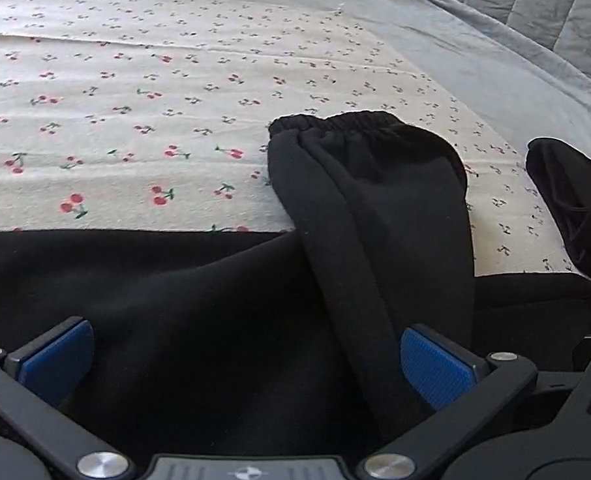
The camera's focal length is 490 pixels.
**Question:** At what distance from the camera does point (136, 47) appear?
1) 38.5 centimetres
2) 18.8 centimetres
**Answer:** 1

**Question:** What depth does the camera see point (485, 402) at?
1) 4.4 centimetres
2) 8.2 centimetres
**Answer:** 2

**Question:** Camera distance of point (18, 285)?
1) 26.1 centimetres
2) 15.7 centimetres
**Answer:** 2

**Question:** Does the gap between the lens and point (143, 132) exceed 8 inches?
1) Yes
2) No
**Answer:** 1

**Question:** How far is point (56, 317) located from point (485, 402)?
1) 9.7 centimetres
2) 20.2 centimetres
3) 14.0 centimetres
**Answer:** 3

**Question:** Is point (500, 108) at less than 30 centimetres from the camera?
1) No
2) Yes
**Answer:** 1

